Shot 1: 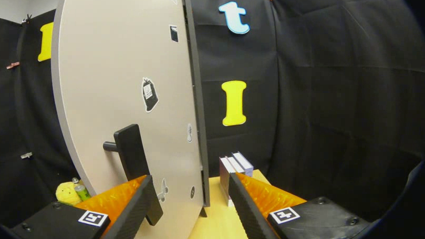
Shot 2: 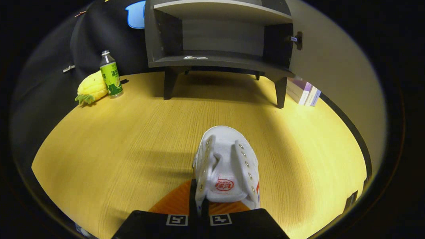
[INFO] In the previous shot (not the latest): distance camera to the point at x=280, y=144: 112 centimeters
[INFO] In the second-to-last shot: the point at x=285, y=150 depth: 110 centimeters
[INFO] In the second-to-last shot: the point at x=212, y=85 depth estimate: 95 centimeters
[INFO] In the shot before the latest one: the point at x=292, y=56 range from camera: 91 centimeters
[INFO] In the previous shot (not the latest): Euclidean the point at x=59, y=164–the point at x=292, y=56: 166 centimeters
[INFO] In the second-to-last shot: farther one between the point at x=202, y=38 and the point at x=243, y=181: the point at x=202, y=38
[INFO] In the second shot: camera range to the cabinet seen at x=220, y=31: 41 centimeters
